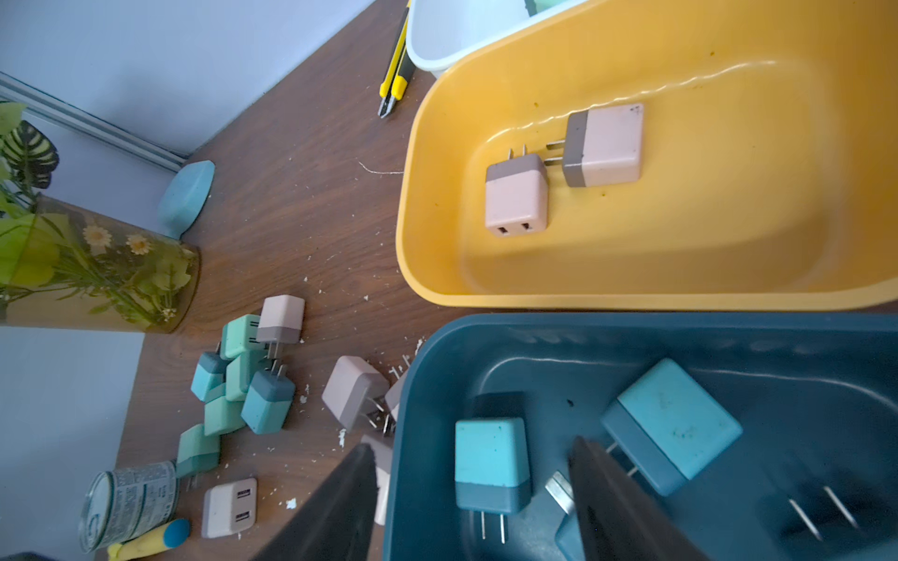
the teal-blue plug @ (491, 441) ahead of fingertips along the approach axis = 67 millimetres
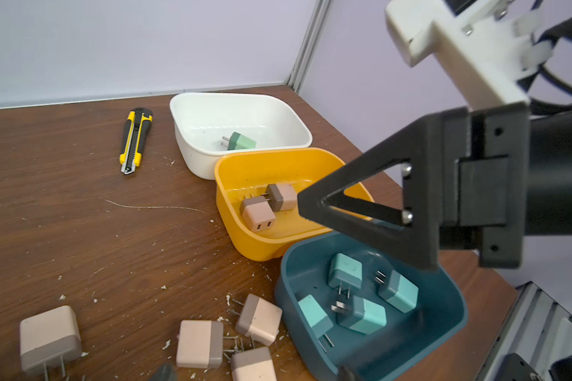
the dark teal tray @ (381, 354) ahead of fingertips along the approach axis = 156 millimetres
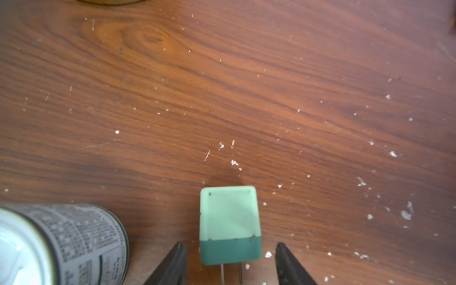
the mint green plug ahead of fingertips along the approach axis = 9 millimetres
